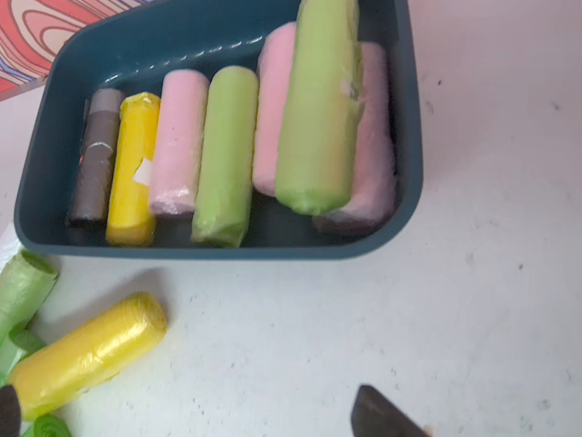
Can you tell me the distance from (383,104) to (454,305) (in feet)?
0.46

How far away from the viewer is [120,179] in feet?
1.05

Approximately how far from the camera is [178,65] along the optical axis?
0.39m

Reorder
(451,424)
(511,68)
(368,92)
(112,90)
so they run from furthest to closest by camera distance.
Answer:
(112,90) > (511,68) > (368,92) > (451,424)

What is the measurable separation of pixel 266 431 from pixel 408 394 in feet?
0.33

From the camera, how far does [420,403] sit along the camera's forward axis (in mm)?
276

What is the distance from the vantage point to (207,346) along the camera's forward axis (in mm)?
308

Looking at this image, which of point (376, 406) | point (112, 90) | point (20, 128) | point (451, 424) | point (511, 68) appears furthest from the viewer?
point (20, 128)

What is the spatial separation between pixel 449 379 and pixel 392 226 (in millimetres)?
109

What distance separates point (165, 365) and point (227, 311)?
73 mm

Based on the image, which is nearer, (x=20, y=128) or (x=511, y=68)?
(x=511, y=68)

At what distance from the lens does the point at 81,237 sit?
352 millimetres

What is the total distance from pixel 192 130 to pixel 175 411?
0.23 meters

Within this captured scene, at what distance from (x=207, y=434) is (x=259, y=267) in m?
0.13

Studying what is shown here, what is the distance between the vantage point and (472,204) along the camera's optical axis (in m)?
0.31

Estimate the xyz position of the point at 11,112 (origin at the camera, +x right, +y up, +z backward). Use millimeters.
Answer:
(-427, 153, -458)

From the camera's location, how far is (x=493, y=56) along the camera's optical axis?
0.34 meters

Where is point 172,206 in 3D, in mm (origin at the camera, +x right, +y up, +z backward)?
(-104, 9, -303)

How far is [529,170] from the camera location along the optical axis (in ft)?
1.01

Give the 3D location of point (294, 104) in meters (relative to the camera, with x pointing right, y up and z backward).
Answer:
(-0.001, 0.073, -0.258)

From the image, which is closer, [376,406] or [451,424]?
[376,406]

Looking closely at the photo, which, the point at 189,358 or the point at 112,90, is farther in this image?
the point at 112,90

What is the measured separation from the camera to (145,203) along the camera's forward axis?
317 mm
